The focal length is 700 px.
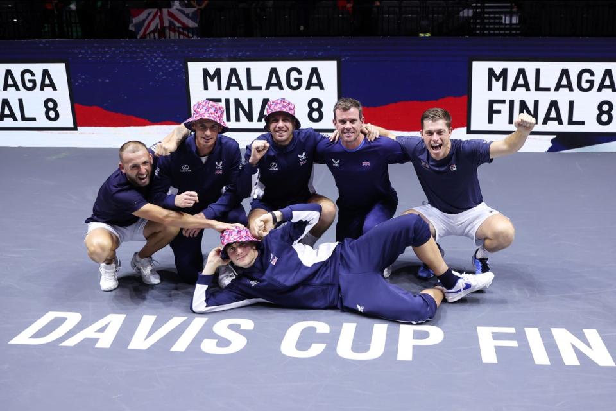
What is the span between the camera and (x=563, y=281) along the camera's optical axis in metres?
5.77

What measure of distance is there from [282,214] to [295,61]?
17.9ft

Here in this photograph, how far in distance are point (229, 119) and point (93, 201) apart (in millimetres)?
3052

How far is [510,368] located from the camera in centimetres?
443

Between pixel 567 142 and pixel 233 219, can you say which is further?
pixel 567 142

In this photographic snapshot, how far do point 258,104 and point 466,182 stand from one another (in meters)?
5.36

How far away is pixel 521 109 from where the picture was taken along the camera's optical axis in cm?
1002

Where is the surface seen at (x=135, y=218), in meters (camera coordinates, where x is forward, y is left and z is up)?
(6.03, 1.49, -0.11)

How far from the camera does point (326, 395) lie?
4191mm

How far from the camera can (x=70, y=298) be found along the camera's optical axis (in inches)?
227

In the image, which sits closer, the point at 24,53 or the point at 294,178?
the point at 294,178

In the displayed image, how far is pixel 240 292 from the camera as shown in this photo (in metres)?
5.39

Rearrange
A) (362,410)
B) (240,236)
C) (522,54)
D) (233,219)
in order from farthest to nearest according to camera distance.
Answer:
(522,54) → (233,219) → (240,236) → (362,410)

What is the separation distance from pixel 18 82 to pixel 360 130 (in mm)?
7190

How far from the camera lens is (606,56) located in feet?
32.0

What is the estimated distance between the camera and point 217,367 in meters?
4.56

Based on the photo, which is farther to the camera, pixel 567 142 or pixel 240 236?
pixel 567 142

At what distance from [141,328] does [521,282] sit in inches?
121

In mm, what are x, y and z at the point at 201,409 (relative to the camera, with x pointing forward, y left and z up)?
(4082, 621, -1192)

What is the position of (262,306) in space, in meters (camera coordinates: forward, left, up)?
(5.48, 0.36, -0.79)

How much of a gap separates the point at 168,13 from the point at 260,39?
1933 mm

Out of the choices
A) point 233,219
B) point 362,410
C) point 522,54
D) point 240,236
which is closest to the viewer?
point 362,410

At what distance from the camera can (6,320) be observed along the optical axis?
17.6 feet
